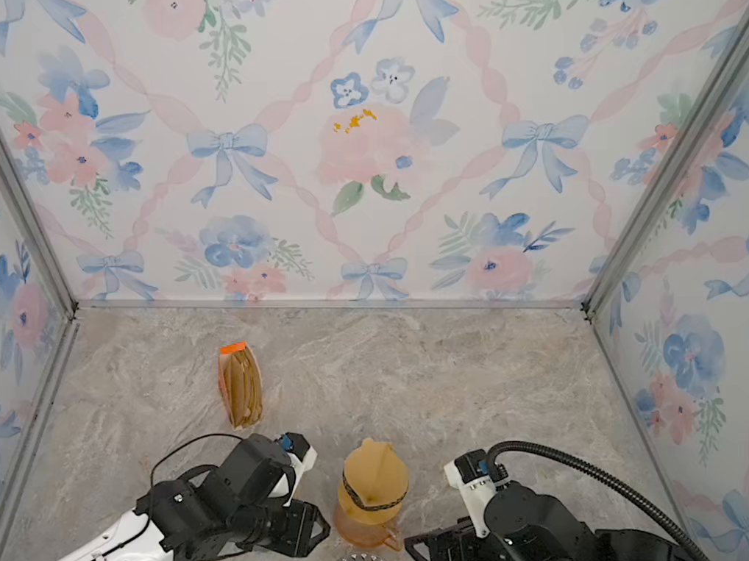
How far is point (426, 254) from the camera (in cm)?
118.8
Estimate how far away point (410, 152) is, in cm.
101.2
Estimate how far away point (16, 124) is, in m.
0.96
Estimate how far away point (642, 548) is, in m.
0.50
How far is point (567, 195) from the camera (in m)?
1.08
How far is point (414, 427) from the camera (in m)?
1.05
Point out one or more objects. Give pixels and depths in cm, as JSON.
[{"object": "coffee filter pack orange", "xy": [238, 373], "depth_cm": 101.6}]
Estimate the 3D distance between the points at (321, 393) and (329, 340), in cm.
14.6
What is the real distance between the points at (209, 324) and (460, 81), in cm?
67.2
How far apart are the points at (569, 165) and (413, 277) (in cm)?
37.4
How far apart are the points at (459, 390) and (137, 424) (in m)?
0.64
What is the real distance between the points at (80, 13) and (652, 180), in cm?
104.0
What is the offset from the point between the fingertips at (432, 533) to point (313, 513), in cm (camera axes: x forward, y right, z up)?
-2.2, -15.6, 3.2
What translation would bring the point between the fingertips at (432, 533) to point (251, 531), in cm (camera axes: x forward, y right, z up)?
-7.9, -22.8, 2.6
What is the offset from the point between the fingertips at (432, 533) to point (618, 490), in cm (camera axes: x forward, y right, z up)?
-24.2, 10.0, 11.2
